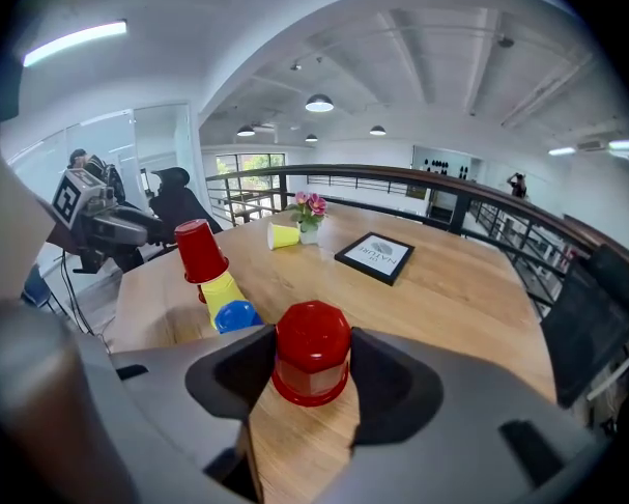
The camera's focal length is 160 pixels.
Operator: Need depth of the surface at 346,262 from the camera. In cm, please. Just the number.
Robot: 36.5
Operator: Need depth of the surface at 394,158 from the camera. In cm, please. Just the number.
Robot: 456.2
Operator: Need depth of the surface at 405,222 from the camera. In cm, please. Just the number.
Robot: 63.5
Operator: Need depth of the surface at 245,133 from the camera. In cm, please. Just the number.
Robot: 362.7
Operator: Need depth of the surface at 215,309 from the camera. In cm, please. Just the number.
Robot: 19.6
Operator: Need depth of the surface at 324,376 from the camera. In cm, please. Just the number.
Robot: 8.1
